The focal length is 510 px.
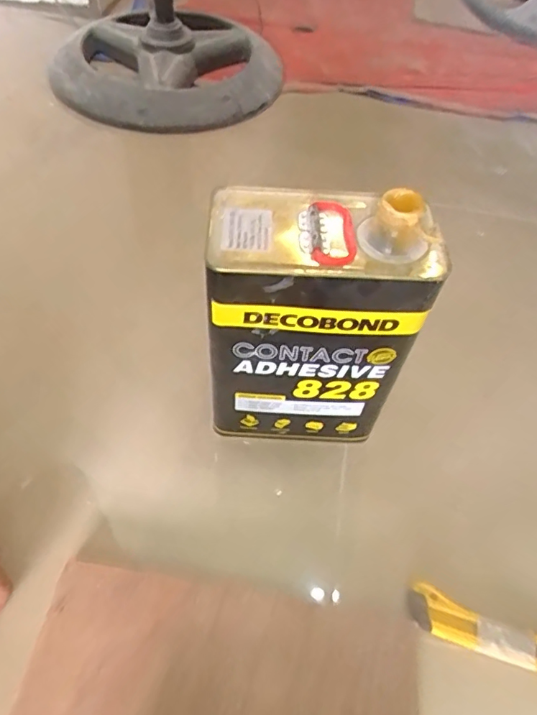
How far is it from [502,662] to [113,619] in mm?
316

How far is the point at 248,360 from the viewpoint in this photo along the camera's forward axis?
409 mm

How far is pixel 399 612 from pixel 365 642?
4.1 centimetres

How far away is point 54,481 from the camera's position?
48.9 cm

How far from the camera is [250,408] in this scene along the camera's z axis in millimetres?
470

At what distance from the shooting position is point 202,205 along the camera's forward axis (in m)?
0.74

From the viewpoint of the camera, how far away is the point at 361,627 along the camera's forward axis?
415 mm

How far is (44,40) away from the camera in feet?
3.33

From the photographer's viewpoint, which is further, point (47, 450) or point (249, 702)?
point (47, 450)

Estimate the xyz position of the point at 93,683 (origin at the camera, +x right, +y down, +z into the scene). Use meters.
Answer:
(-0.130, 0.241, 0.382)

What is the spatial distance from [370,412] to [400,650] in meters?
0.20

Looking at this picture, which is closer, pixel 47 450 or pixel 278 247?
pixel 278 247

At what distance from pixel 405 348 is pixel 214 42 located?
82.5 cm

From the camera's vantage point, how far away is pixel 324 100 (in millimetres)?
1095

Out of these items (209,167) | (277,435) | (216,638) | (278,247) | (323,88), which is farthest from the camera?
(323,88)

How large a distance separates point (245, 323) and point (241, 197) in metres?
0.10

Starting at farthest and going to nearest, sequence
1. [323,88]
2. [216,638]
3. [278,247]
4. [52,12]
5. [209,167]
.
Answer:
[52,12]
[323,88]
[209,167]
[216,638]
[278,247]

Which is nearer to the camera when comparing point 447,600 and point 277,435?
point 447,600

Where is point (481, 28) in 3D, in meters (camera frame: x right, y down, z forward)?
(0.439, -0.680, 1.039)

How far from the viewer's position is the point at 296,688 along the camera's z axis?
0.39 meters

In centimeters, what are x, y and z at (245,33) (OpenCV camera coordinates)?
(-4.2, -59.8, 93.0)

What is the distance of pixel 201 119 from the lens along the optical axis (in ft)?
2.70

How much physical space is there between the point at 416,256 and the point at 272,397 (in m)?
0.18
